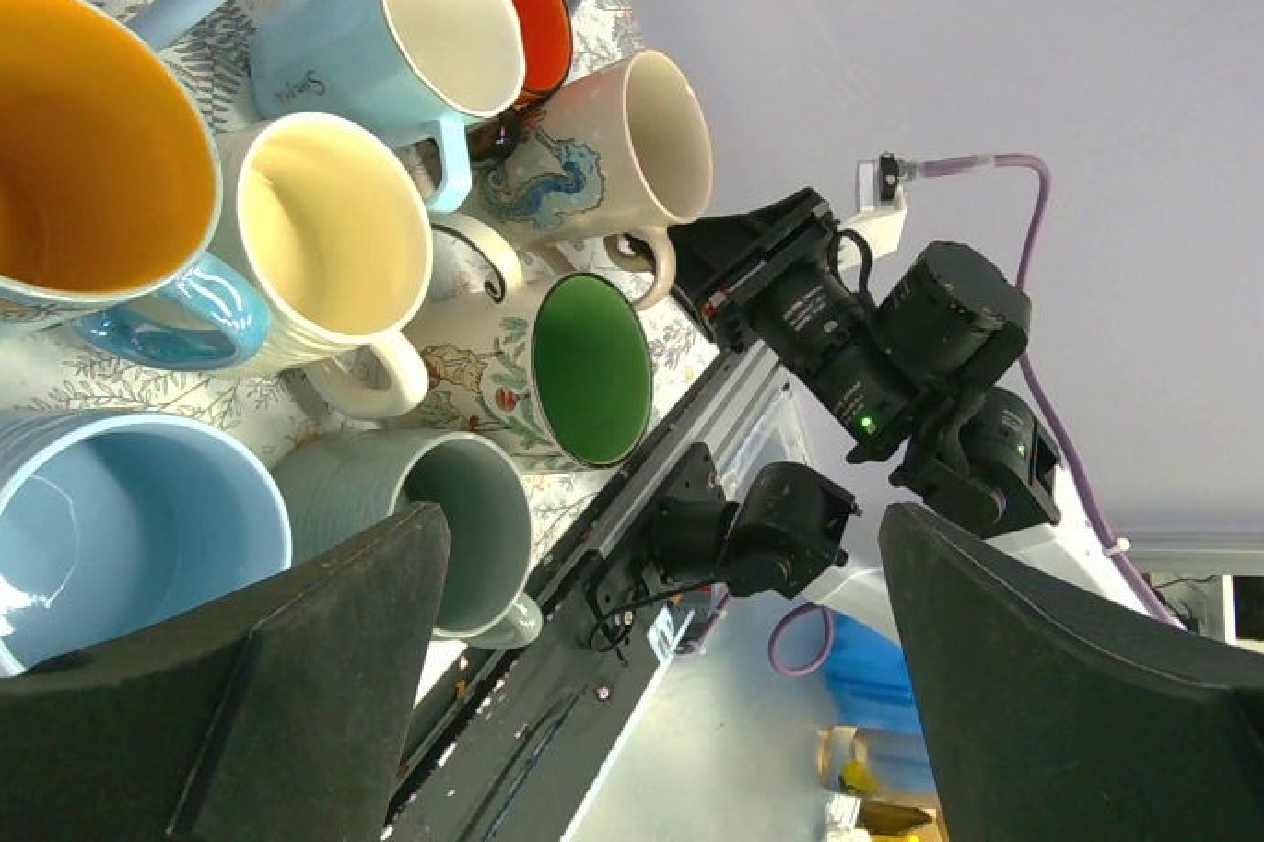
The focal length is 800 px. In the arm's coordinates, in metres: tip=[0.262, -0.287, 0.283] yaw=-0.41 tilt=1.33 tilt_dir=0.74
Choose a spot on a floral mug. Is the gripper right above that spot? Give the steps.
Floral mug: at (531, 349)
Spot straight below the gripper: (42, 540)
Error right in the image ≈ 0.138 m
Error up in the image ≈ 0.092 m
Image right, in the arm's axes = (cos(yaw), sin(yaw)) = (cos(-0.41), sin(-0.41)) = (0.917, -0.399)
Image up, in the arm's axes = (-sin(yaw), cos(yaw)) = (0.399, 0.917)
Move = error right · image right + error up · image up = 0.138 · (0.917, -0.399) + 0.092 · (0.399, 0.917) = (0.163, 0.029) m
New position = tip + move = (0.262, -0.287) + (0.163, 0.029) = (0.425, -0.258) m
Distance to move = √(0.163² + 0.029²) = 0.166 m
Lined up (within 0.02 m)? 0.166 ≥ 0.02, so no
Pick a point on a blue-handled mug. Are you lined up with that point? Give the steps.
Blue-handled mug: at (54, 150)
Spot straight below the gripper: (42, 540)
Error right in the image ≈ -0.035 m
Error up in the image ≈ 0.123 m
Image right, in the arm's axes = (cos(yaw), sin(yaw)) = (cos(-0.41), sin(-0.41)) = (0.917, -0.399)
Image up, in the arm's axes = (-sin(yaw), cos(yaw)) = (0.399, 0.917)
Move = error right · image right + error up · image up = -0.035 · (0.917, -0.399) + 0.123 · (0.399, 0.917) = (0.017, 0.127) m
New position = tip + move = (0.262, -0.287) + (0.017, 0.127) = (0.279, -0.160) m
Distance to move = √(0.017² + 0.127²) = 0.128 m
Lined up (within 0.02 m)? 0.128 ≥ 0.02, so no
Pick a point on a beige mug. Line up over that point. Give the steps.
Beige mug: at (608, 168)
Spot straight below the gripper: (42, 540)
Error right in the image ≈ 0.166 m
Error up in the image ≈ 0.191 m
Image right, in the arm's axes = (cos(yaw), sin(yaw)) = (cos(-0.41), sin(-0.41)) = (0.917, -0.399)
Image up, in the arm's axes = (-sin(yaw), cos(yaw)) = (0.399, 0.917)
Move = error right · image right + error up · image up = 0.166 · (0.917, -0.399) + 0.191 · (0.399, 0.917) = (0.228, 0.109) m
New position = tip + move = (0.262, -0.287) + (0.228, 0.109) = (0.490, -0.178) m
Distance to move = √(0.228² + 0.109²) = 0.253 m
Already lined up (within 0.02 m)? 0.253 ≥ 0.02, so no
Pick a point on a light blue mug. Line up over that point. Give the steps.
Light blue mug: at (386, 41)
Spot straight below the gripper: (42, 540)
Error right in the image ≈ 0.044 m
Error up in the image ≈ 0.192 m
Image right, in the arm's axes = (cos(yaw), sin(yaw)) = (cos(-0.41), sin(-0.41)) = (0.917, -0.399)
Image up, in the arm's axes = (-sin(yaw), cos(yaw)) = (0.399, 0.917)
Move = error right · image right + error up · image up = 0.044 · (0.917, -0.399) + 0.192 · (0.399, 0.917) = (0.117, 0.159) m
New position = tip + move = (0.262, -0.287) + (0.117, 0.159) = (0.379, -0.128) m
Distance to move = √(0.117² + 0.159²) = 0.197 m
Already lined up (within 0.02 m)? 0.197 ≥ 0.02, so no
